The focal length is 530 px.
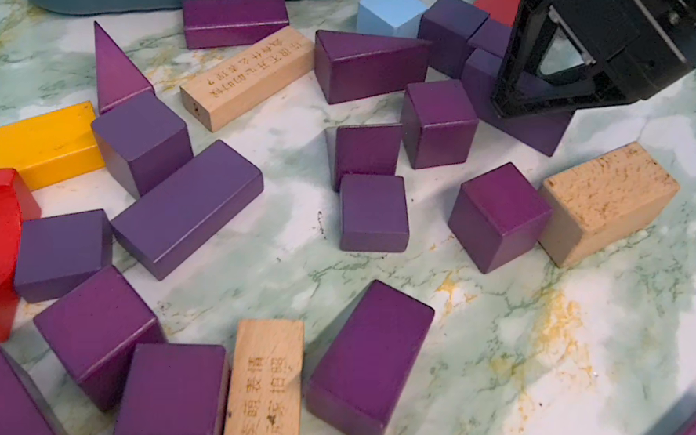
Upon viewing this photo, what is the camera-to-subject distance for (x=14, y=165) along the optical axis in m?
0.231

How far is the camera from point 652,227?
0.857 feet

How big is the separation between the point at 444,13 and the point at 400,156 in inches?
3.43

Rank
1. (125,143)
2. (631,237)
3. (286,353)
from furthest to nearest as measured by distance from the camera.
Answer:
(631,237), (125,143), (286,353)

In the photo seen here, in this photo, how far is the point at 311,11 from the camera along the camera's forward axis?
1.109 ft

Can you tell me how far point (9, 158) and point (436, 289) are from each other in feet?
0.641

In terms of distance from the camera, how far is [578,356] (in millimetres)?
220

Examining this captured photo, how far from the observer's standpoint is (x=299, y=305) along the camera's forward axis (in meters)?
0.221

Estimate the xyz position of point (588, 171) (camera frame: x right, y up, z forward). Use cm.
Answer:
(11.0, 2.0, 23.9)

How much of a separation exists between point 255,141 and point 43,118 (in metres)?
0.099

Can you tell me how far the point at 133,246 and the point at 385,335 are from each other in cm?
10.7

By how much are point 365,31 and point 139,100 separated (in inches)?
5.26

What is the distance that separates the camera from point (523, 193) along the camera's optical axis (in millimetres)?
229

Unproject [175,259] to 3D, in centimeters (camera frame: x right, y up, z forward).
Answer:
(-7.1, -1.6, 22.1)

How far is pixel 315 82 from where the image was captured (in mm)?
300

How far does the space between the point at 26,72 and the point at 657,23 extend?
11.78 inches

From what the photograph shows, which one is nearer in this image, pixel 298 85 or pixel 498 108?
pixel 498 108

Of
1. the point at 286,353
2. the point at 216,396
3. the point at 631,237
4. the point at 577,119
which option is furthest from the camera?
the point at 577,119

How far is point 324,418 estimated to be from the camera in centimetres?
19.3

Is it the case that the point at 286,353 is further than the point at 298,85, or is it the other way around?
the point at 298,85

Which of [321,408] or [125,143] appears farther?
[125,143]

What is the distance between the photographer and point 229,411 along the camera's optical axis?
0.182 m

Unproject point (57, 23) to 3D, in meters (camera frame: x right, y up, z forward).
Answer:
(-0.171, 0.108, 0.308)
